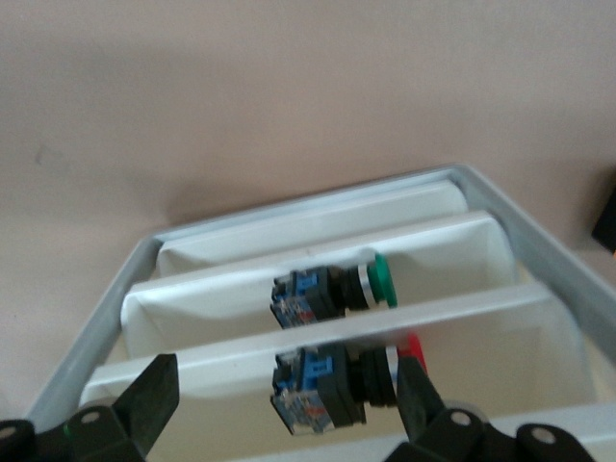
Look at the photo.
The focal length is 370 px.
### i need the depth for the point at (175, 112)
approx. 28.7 cm

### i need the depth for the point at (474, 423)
approx. 10.3 cm

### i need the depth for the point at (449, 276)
approx. 25.5 cm

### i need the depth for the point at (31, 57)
approx. 26.7 cm

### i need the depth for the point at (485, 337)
approx. 19.0 cm

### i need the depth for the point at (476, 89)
approx. 27.9 cm

